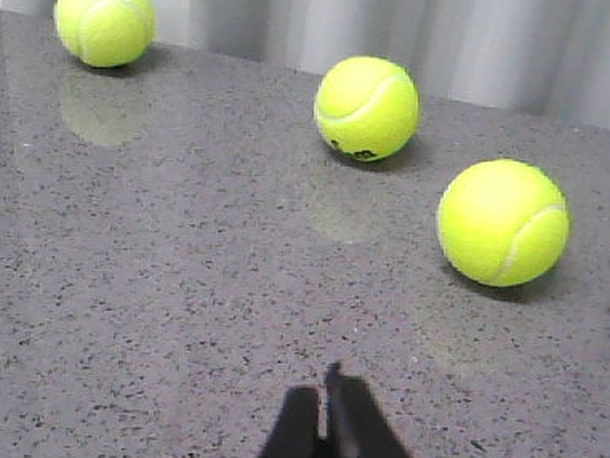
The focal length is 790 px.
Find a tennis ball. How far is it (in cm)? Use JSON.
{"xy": [501, 215], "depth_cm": 39.1}
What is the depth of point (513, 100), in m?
0.639
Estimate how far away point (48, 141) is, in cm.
48.6
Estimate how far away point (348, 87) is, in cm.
49.1
